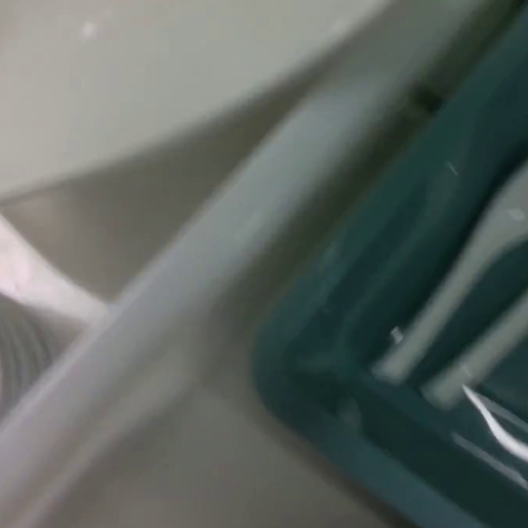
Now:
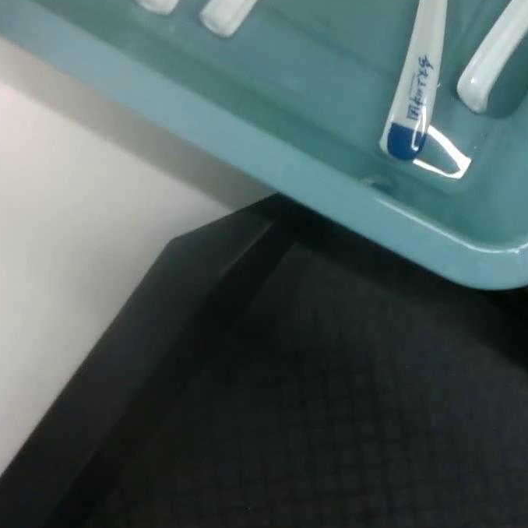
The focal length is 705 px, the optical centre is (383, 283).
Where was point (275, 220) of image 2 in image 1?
out of view
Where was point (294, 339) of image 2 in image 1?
out of view
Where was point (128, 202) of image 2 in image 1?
out of view
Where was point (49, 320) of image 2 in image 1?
out of view
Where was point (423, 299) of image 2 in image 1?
out of view
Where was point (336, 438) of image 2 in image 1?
out of view
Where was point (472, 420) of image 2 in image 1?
out of view
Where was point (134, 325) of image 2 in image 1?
out of view
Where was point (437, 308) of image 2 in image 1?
out of view
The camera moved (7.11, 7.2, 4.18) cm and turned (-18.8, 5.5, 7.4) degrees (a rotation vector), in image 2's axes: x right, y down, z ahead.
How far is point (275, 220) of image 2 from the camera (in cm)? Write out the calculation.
In image 1: out of view, so can't triangulate
Depth ≈ 28.9 cm
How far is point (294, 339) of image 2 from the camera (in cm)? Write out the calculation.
In image 1: out of view, so can't triangulate
Depth ≈ 30.6 cm
